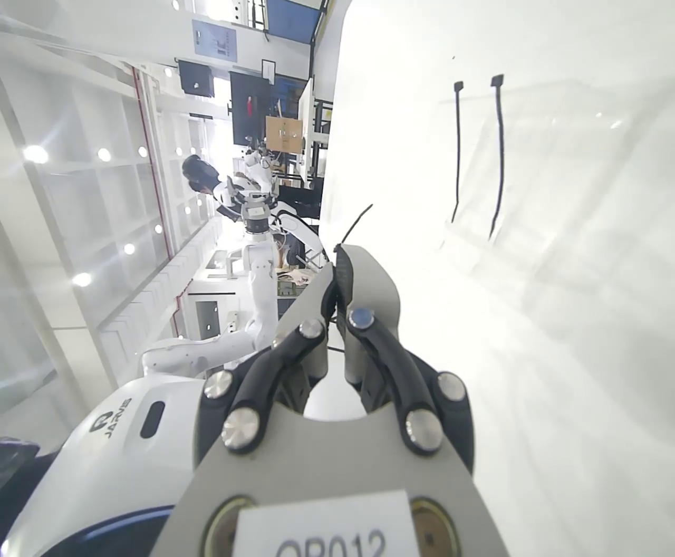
Q1. What is the depth value of point 295,70? Round it.
A1. 13 ft.

Q2. What is the depth value of point 132,67? Round it.
A2. 12 ft.

Q3. What is the depth value of point 122,265? Round it.
A3. 13 ft.

Q4. What is the depth value of point 224,45? Round it.
A4. 12 ft.

